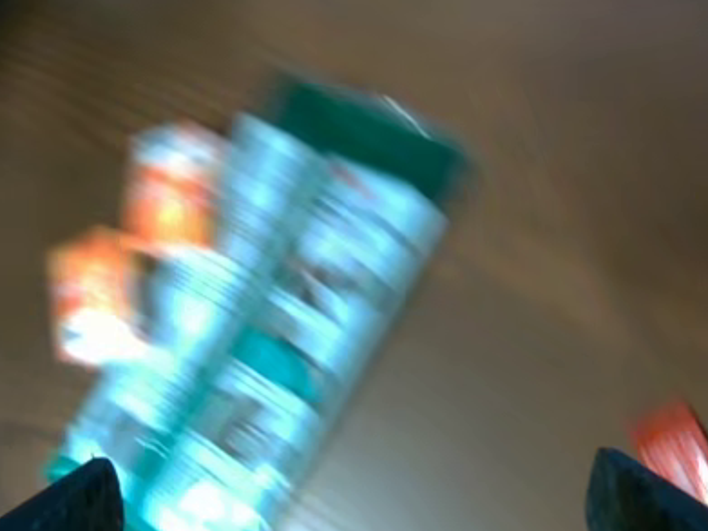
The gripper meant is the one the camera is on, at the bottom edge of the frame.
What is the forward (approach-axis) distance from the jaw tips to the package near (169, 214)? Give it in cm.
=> 26.3
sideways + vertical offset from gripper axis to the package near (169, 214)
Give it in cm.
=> 10.4 left, 3.2 down
